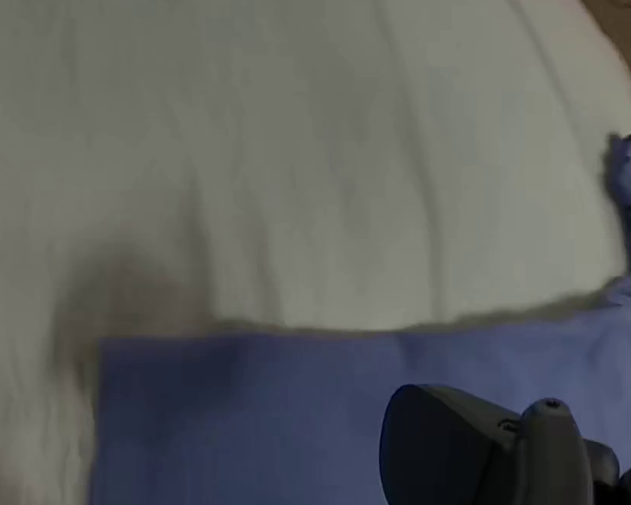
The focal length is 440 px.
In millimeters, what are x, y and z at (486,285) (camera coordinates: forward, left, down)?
(225, -91, 19)

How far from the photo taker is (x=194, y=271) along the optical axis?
15.3 cm

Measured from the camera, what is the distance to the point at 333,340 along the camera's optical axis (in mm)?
170

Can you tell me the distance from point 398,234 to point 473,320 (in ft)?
0.19

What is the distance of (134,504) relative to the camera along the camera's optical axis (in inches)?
4.67

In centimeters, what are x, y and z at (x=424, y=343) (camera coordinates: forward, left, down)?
(19.3, -4.9, 4.0)

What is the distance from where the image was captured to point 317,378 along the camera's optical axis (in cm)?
16.1

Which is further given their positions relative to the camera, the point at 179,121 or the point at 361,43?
the point at 361,43

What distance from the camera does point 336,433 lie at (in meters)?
0.16

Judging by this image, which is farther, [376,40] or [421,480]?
[376,40]

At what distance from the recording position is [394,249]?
0.20 metres

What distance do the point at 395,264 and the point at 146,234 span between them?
0.11m

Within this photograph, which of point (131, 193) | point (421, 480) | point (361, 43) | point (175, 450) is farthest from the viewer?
point (361, 43)

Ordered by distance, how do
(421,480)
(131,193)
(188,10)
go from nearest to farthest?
(421,480) → (131,193) → (188,10)

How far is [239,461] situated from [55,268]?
0.09 meters

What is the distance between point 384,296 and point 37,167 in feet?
0.49

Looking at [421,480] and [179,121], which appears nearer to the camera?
[421,480]

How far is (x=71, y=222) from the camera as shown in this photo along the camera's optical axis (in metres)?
0.14

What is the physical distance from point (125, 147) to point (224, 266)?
6.1 centimetres

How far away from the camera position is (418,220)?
215 mm

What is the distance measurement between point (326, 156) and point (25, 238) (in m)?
0.13

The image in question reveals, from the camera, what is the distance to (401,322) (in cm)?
19.0

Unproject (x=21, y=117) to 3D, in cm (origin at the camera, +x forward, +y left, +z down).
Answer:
(13.7, 11.2, -5.2)
